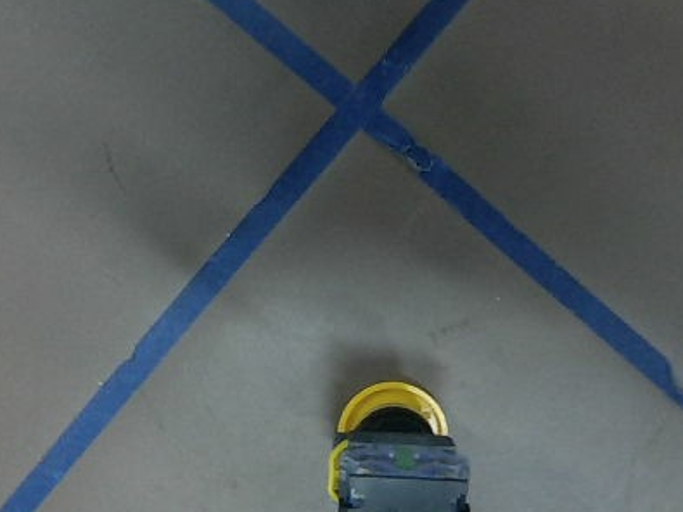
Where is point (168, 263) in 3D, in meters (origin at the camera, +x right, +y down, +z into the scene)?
(-0.060, 0.003, 0.282)

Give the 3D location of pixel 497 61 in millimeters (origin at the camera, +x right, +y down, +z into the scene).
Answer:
(53, -66, 272)

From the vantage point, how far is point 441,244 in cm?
28.0

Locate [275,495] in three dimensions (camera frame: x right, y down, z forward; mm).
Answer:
(-24, 88, 293)

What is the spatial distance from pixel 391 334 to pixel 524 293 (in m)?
0.05

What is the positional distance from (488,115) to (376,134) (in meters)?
0.04

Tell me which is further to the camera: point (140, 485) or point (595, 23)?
point (140, 485)

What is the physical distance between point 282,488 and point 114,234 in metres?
0.11

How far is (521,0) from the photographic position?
0.884 ft

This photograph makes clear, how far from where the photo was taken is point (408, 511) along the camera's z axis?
21.7 cm

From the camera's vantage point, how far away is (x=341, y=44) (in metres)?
0.27

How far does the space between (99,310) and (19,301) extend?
27mm

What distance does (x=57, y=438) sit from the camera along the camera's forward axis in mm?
290

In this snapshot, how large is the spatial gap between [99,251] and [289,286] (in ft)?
0.22

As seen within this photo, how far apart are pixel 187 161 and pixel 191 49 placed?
0.04 metres

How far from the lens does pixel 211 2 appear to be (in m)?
0.27

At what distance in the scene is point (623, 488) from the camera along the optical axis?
0.954ft

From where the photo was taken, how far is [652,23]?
27.0 cm

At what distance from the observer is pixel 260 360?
28.6 cm
